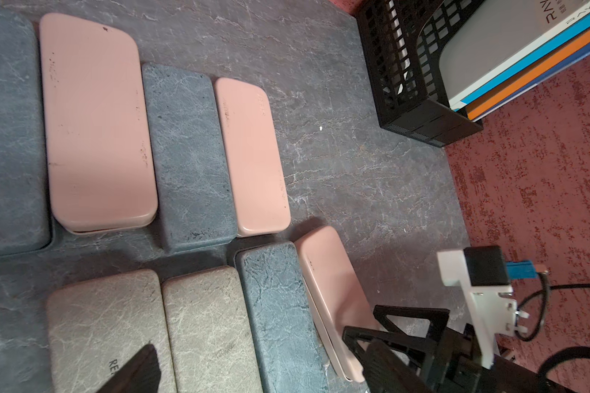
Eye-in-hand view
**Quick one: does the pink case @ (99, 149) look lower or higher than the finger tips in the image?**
higher

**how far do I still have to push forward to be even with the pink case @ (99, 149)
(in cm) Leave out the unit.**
12.4

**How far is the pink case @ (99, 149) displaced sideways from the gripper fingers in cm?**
left 12.4

